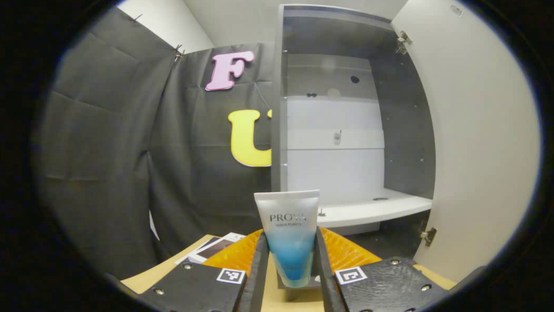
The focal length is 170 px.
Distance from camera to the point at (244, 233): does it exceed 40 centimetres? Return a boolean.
True

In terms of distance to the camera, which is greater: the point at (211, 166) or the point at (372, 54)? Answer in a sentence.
The point at (211, 166) is deeper.

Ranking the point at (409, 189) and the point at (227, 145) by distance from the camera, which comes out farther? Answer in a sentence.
The point at (227, 145) is further.

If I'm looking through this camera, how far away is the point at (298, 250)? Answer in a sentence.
Its depth is about 12.4 centimetres.

